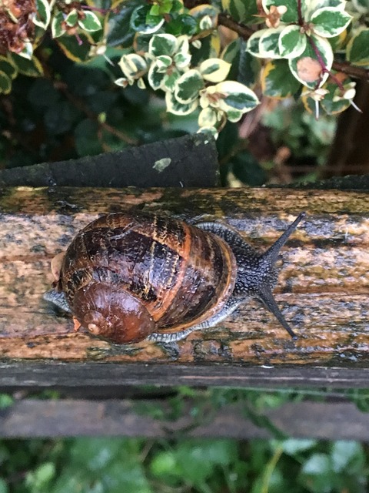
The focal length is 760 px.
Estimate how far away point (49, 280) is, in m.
0.18
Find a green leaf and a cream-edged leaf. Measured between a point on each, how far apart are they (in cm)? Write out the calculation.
Green leaf: at (312, 63), depth ≈ 17.6 cm
Cream-edged leaf: at (236, 96), depth ≈ 19.0 cm
Difference across the image ≈ 1.7 cm
Depth difference = 19.0 - 17.6 = 1.4 cm
Total distance = √(difference across the image² + depth difference²) = √(1.7² + 1.4²) = 2.2 cm
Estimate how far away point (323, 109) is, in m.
0.20
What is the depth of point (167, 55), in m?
0.18
